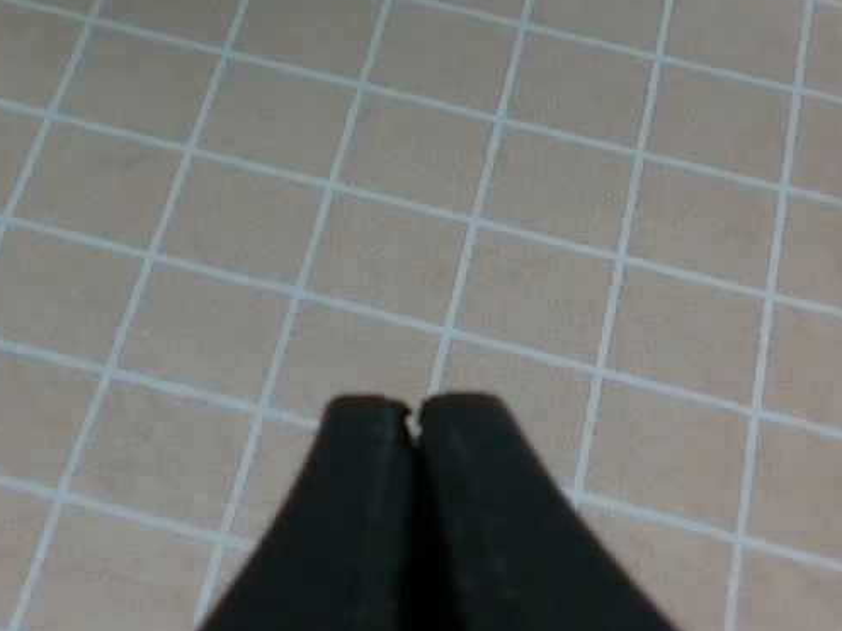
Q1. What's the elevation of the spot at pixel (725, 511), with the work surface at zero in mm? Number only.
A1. 0

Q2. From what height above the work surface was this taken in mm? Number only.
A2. 441

